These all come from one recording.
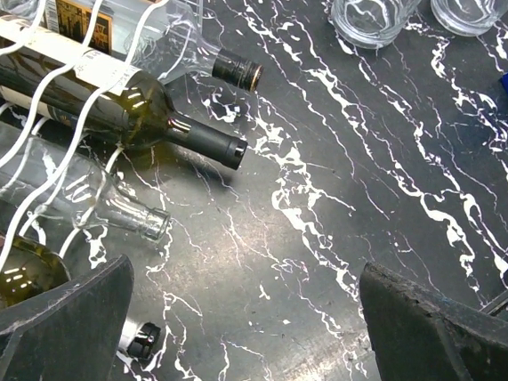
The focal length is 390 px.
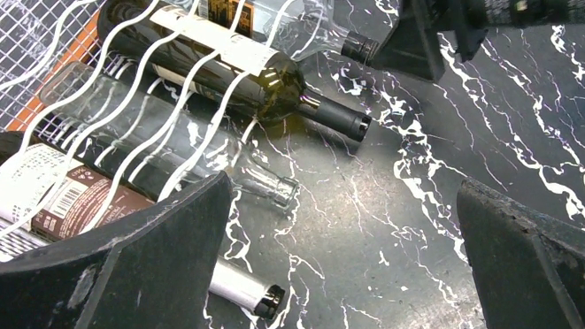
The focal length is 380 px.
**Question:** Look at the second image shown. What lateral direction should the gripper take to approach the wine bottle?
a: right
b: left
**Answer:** b

